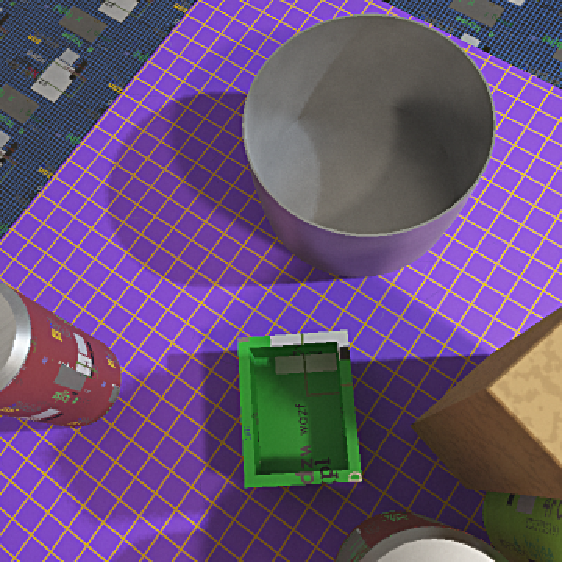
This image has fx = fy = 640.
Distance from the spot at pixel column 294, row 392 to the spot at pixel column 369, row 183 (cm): 13.7
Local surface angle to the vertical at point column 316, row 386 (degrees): 90
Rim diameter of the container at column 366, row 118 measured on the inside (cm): 12.4
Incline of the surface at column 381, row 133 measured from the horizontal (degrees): 0
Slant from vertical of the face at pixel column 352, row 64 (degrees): 3
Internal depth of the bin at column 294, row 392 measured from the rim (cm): 3.4
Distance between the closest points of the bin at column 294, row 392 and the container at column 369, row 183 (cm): 3.8
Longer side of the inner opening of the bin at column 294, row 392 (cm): 6.4
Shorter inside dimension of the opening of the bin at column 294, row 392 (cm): 4.6
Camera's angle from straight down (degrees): 17
